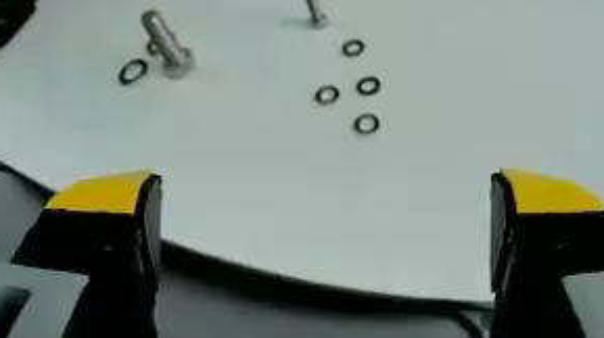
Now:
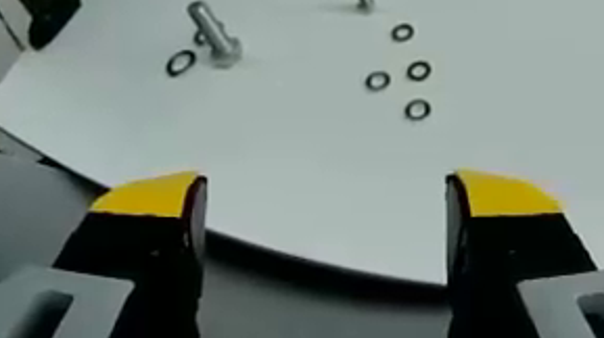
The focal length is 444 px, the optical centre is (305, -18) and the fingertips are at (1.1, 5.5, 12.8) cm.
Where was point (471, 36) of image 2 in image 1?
[420, 51]
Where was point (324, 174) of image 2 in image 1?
[275, 185]
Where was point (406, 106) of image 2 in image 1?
[355, 120]
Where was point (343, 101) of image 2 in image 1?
[292, 114]
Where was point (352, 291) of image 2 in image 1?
[304, 301]
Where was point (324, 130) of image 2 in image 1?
[274, 142]
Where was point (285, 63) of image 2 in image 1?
[236, 75]
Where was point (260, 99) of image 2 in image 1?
[211, 109]
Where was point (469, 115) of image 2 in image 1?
[418, 128]
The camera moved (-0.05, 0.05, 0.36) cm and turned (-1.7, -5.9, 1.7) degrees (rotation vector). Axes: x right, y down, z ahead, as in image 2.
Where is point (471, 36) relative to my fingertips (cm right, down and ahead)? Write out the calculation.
Match in image 1: (420, 51)
Lens distortion: small
With the camera's turn undone = (420, 51) rotated by (1.7, 5.9, -1.7) degrees = (472, 35)
Disparity in x = 472 - 471 = 1 px, too small to triangulate
Depth by eye ≈ 33.5 cm
Right of the camera ≈ 13.2 cm
Down from the camera ≈ 4.3 cm
From the fingertips = (right, down, depth) - fingertips = (13.2, 4.3, 33.5) - (1.1, 5.5, 12.8) = (12.1, -1.2, 20.7) cm
Between the fingers? no
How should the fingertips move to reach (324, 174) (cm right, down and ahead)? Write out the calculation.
Match in image 1: (275, 185)
Lens distortion: too large to triangulate
Depth by eye ≈ 28.8 cm
Right of the camera ≈ 1.3 cm
Down from the camera ≈ 13.4 cm
From the fingertips = (right, down, depth) - fingertips = (1.3, 13.4, 28.8) - (1.1, 5.5, 12.8) = (0.2, 7.9, 16.0) cm
Between the fingers? no
